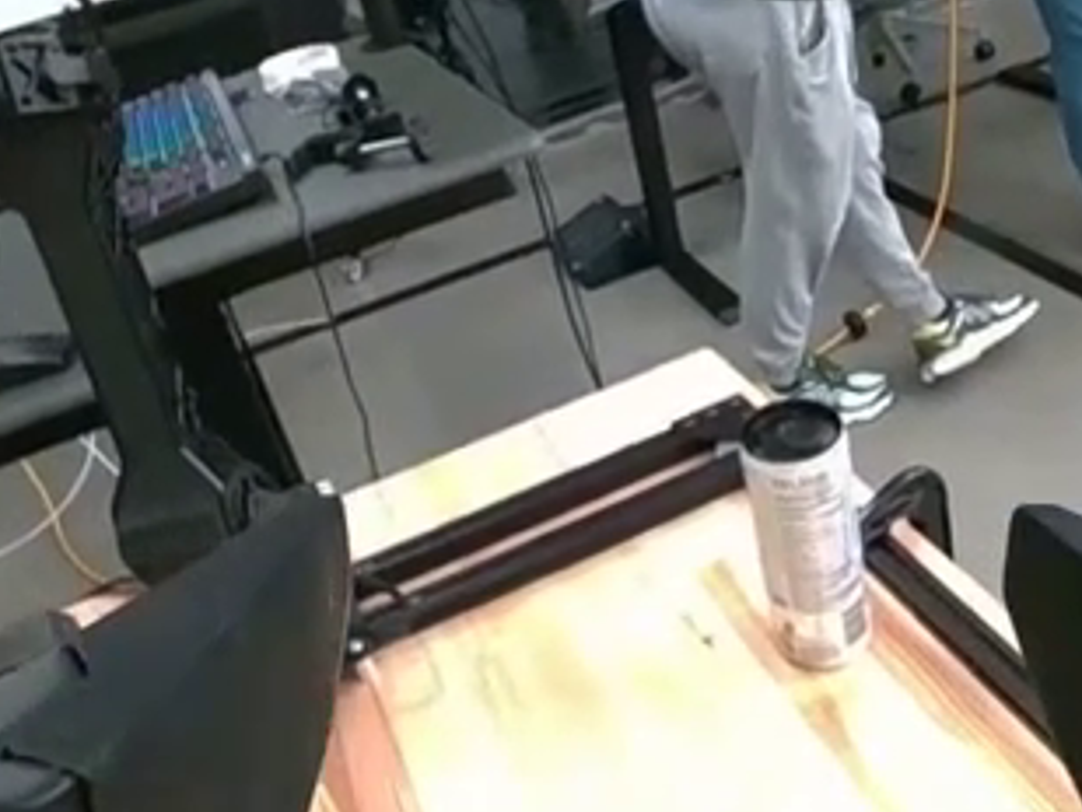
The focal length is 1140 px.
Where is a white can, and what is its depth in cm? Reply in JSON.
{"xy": [800, 477], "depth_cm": 58.3}
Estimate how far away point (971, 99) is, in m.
3.440
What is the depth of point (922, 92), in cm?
351.0
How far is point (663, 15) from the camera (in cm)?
179.4
